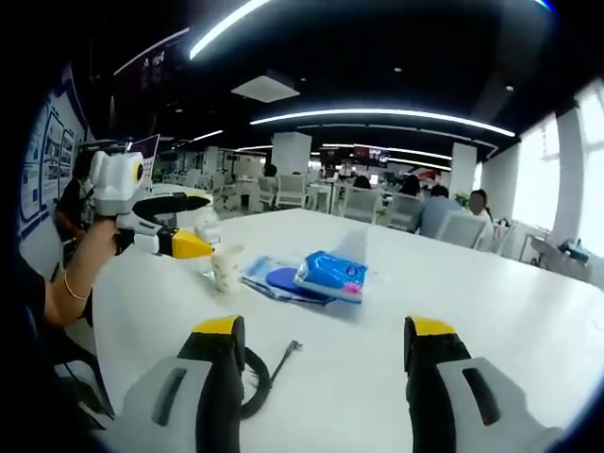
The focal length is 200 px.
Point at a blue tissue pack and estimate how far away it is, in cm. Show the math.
Pixel: (327, 274)
Edges: (326, 294), (337, 257)
Span in the image = sqrt((337 - 326)^2 + (294 - 257)^2) = 39 px
Real span: about 7.0 cm
Distance from the camera = focal length * real span / span in the image = 200 * 7.0 / 39 = 35.9 cm
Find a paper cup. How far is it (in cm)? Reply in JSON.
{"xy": [225, 259], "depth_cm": 33.0}
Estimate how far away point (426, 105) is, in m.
3.070
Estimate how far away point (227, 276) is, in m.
0.342
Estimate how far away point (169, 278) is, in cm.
34.6
